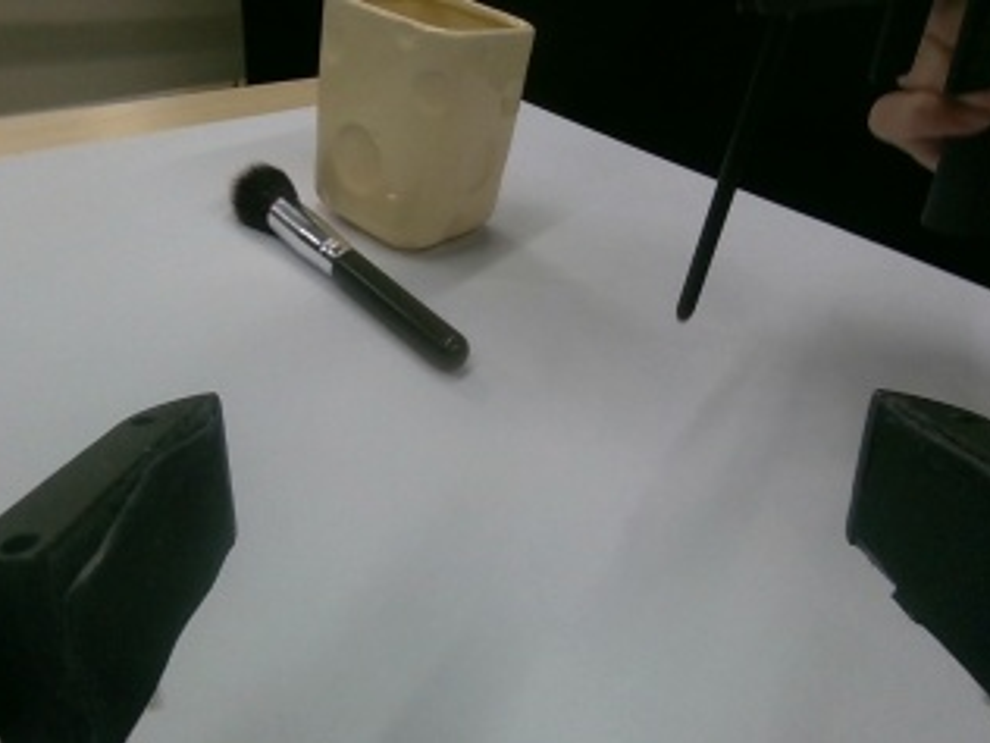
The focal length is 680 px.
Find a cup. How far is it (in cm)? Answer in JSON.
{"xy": [424, 120], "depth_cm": 30.6}
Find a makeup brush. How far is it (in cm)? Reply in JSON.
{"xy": [346, 268], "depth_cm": 30.6}
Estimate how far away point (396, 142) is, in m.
0.32
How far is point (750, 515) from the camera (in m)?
0.25
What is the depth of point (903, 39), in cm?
22.1
